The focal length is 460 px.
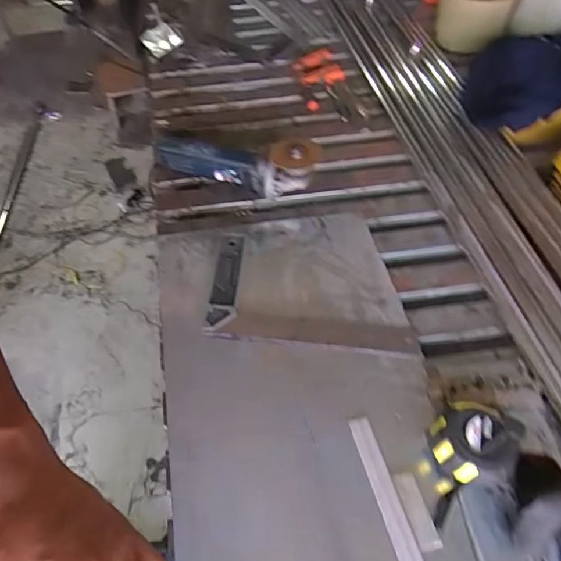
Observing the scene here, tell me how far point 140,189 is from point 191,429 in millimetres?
1635

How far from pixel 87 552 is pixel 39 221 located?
1.950m

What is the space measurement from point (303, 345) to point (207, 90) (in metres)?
0.643

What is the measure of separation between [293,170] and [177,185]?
0.233 metres

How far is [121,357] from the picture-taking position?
1.518 m

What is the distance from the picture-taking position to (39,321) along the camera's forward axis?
5.261 ft

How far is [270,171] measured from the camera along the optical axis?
0.744m

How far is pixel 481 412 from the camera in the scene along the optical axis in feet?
1.788

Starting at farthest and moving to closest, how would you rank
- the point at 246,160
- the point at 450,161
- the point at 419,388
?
the point at 450,161 → the point at 246,160 → the point at 419,388

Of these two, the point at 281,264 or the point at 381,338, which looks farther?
the point at 281,264

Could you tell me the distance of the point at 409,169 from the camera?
33.16 inches

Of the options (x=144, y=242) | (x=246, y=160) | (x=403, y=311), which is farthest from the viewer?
(x=144, y=242)

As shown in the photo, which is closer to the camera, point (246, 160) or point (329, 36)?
point (246, 160)

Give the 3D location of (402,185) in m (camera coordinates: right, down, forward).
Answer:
(0.204, -0.164, 0.823)

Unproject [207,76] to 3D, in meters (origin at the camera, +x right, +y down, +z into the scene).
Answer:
(-0.168, -0.460, 1.022)

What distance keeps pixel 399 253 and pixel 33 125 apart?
7.545ft

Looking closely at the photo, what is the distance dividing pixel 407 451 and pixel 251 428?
7.37 inches

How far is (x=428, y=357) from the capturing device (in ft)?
2.084

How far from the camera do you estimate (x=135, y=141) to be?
225.8cm

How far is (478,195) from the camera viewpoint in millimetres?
794

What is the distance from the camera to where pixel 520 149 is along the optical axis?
859mm

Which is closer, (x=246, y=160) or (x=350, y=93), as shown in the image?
(x=246, y=160)

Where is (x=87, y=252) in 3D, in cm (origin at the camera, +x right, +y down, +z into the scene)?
(-78.9, -11.6, 178.6)
